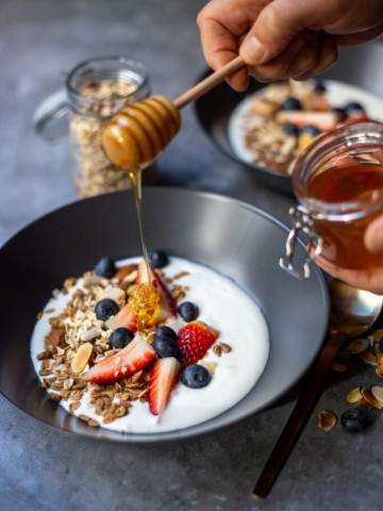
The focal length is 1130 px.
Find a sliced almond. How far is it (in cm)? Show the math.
Pixel: (81, 358)
Opposite edges: (73, 372), (89, 343)
Apparent size = √((89 − 73)² + (372 − 343)²) = 33 px
Real size ≈ 1.8 cm
Distance from the camera = focal length × real size ÷ apparent size = 1130 × 1.8 ÷ 33 = 61.6 cm
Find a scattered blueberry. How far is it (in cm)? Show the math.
Pixel: (357, 419)
Opposite edges: (340, 423), (375, 415)
Apparent size = √((375 − 340)² + (423 − 415)²) = 36 px
Real size ≈ 1.8 cm
Distance from the camera = focal length × real size ÷ apparent size = 1130 × 1.8 ÷ 36 = 56.5 cm
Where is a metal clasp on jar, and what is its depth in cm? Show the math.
Pixel: (293, 240)
Opposite edges: (298, 278), (304, 208)
Apparent size = √((304 − 298)² + (278 − 208)²) = 70 px
Real size ≈ 3.4 cm
Distance from the camera = focal length × real size ÷ apparent size = 1130 × 3.4 ÷ 70 = 54.9 cm
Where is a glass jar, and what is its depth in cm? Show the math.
Pixel: (92, 117)
Opposite edges: (79, 195), (106, 58)
Apparent size = √((106 − 79)² + (195 − 58)²) = 140 px
Real size ≈ 9.1 cm
Distance from the camera = focal length × real size ÷ apparent size = 1130 × 9.1 ÷ 140 = 73.5 cm
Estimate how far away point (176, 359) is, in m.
0.603
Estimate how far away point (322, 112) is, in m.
0.837
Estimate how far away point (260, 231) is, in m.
0.664
